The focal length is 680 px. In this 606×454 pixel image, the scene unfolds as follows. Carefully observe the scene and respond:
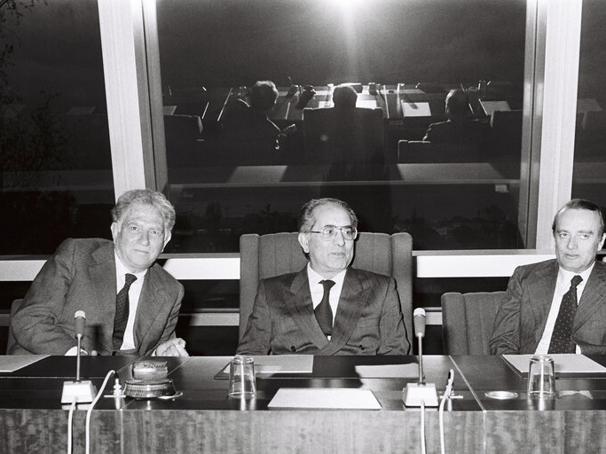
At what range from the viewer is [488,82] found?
4.89m

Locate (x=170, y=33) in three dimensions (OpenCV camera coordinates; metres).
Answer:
(-0.79, -1.16, 4.09)

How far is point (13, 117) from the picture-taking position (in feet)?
15.6

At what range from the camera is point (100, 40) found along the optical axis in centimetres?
378

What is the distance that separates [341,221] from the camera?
2671mm

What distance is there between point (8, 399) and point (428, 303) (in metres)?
3.22

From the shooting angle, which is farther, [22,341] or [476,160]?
[476,160]

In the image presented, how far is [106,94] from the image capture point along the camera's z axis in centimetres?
385

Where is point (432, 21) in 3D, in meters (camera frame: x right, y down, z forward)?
(0.91, -1.44, 4.75)

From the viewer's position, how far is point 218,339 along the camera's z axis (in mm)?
4019

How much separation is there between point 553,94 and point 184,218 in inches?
104

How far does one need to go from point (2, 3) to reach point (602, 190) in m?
5.67

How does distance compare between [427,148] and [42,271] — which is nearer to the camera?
[42,271]

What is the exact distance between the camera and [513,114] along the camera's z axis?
4236 millimetres

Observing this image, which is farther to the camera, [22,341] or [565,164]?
[565,164]

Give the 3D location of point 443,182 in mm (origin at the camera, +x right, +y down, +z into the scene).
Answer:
(1230, -393, 5957)

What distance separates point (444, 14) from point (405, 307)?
2646 millimetres

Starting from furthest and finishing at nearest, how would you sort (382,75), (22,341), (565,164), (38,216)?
(38,216)
(382,75)
(565,164)
(22,341)

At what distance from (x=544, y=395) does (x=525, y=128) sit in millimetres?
2686

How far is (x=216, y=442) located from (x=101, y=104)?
288 centimetres

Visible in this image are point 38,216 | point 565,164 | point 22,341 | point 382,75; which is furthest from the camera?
point 38,216

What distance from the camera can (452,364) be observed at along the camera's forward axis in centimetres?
198

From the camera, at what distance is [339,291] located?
2691mm
